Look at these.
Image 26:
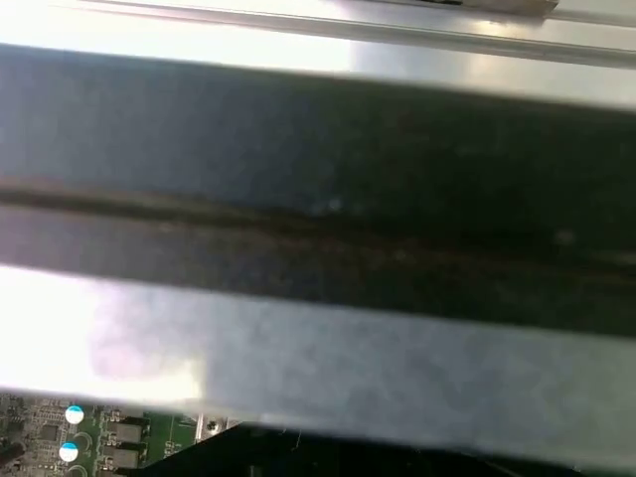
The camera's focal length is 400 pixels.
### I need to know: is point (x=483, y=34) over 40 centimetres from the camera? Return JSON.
{"result": false}

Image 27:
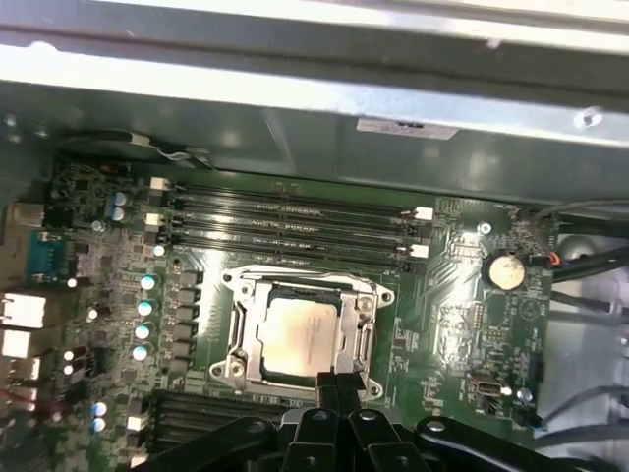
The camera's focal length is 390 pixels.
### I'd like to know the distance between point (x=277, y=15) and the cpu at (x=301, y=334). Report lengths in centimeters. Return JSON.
{"result_cm": 17.7}

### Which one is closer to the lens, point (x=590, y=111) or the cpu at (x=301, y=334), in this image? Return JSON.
{"result": "point (x=590, y=111)"}

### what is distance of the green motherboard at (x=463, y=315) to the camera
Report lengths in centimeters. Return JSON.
{"result_cm": 23.1}

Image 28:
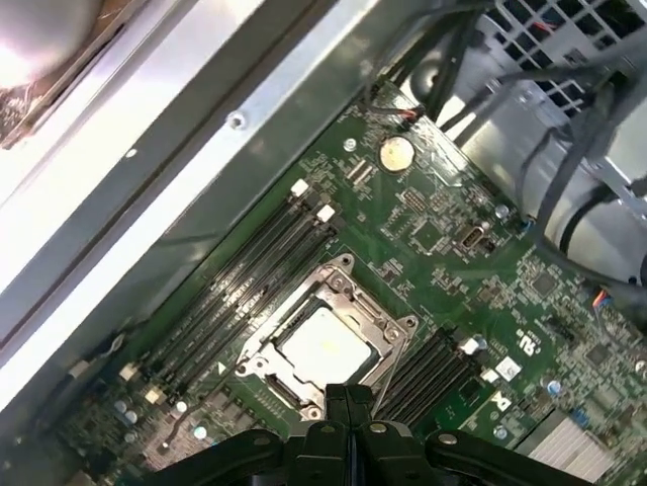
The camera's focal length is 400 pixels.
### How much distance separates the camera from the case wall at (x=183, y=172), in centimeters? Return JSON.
{"result_cm": 9.5}

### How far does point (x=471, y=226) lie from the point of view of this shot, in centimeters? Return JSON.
{"result_cm": 24.5}

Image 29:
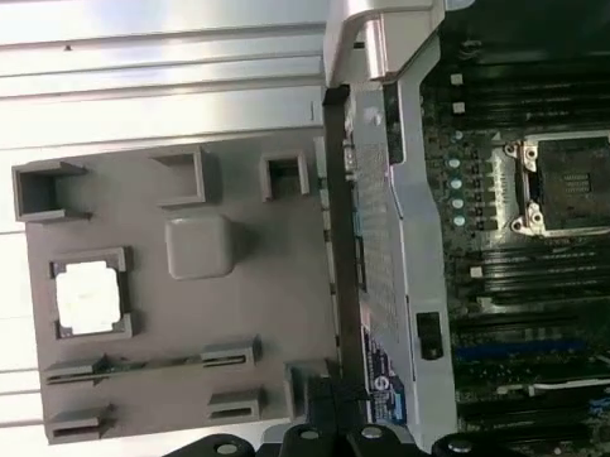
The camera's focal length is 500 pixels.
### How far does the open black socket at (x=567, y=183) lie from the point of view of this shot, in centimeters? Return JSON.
{"result_cm": 36.3}

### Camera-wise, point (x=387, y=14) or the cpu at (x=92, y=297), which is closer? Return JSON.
{"result": "point (x=387, y=14)"}

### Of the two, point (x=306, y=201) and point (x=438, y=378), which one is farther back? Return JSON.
{"result": "point (x=306, y=201)"}

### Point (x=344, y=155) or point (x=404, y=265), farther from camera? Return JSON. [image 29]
{"result": "point (x=344, y=155)"}

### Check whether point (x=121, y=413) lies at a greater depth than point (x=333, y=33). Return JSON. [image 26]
{"result": false}

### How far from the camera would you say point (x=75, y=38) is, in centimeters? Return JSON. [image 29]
{"result_cm": 37.2}

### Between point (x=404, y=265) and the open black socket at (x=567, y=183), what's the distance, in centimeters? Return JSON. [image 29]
{"result_cm": 22.1}

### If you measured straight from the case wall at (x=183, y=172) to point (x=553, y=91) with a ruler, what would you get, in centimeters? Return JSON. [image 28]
{"result_cm": 24.0}

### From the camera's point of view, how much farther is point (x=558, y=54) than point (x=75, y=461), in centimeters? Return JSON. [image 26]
{"result_cm": 3.2}

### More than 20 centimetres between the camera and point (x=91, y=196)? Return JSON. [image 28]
{"result": false}

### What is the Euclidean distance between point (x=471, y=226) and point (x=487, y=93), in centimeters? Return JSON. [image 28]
{"result_cm": 8.8}

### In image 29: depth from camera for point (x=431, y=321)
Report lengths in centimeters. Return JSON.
{"result_cm": 21.0}

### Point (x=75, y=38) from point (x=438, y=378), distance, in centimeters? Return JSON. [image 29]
{"result_cm": 34.9}

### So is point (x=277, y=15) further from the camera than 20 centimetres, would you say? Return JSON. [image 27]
{"result": false}

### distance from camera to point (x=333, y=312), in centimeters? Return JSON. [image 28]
{"result_cm": 24.5}

